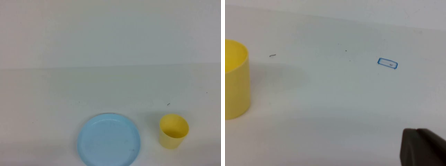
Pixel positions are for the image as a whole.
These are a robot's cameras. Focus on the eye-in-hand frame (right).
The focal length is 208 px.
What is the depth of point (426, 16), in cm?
48.0
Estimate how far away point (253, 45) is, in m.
0.388
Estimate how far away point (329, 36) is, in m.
0.435
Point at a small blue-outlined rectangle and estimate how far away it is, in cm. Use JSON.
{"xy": [387, 63], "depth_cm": 38.7}
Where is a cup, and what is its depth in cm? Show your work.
Pixel: (235, 79)
Endpoints: (237, 41), (237, 117)
Size in pixels = 117 - 41 = 76 px
True size ~ 9.7 cm
Depth = focal length * true size / size in pixels = 208 * 9.7 / 76 = 26.5 cm
